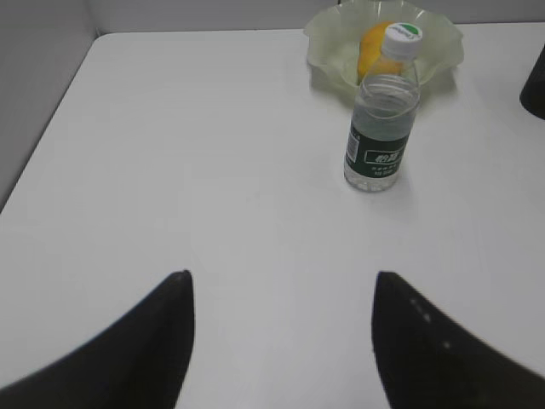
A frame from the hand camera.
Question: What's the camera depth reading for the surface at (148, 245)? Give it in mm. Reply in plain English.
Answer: The surface at (148, 245) appears at a camera distance of 410 mm.

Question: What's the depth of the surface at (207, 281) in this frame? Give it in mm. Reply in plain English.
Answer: Measured from the camera, the surface at (207, 281) is 382 mm away.

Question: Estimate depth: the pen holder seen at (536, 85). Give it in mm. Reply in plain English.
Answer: The estimated depth of the pen holder seen at (536, 85) from the camera is 518 mm.

